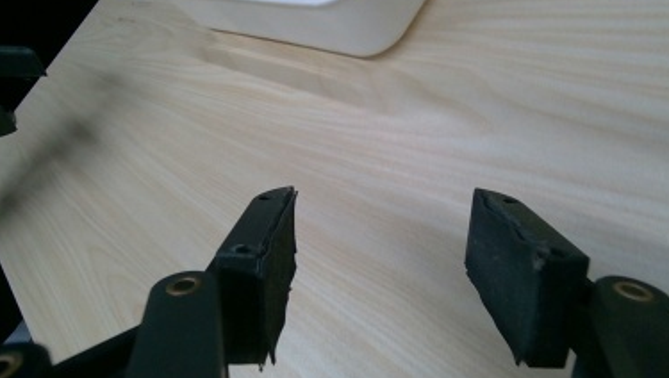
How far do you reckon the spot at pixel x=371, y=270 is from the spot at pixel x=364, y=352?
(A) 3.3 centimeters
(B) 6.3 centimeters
A
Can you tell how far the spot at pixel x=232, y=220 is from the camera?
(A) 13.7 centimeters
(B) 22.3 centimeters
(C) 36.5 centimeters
B
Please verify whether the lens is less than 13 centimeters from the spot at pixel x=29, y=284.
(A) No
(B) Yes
A
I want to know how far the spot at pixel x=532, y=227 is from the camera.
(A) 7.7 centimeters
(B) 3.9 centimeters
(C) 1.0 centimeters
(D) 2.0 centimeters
A
